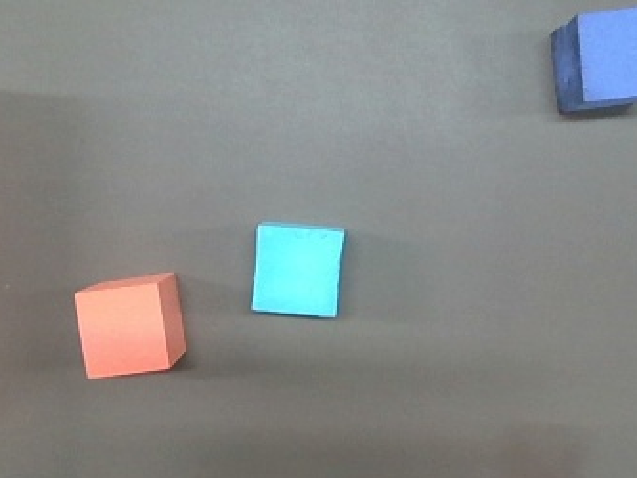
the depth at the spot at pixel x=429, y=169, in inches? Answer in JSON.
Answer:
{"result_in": 22.3}
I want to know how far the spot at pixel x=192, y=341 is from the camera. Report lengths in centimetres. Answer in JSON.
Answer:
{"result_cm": 57.8}
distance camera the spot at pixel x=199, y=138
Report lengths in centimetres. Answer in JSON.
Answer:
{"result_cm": 56.8}
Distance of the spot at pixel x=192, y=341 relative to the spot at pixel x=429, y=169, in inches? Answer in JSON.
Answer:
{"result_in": 8.9}
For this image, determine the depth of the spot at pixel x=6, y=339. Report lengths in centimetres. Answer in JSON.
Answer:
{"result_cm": 58.1}
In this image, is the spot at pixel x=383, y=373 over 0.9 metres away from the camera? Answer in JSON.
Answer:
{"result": false}
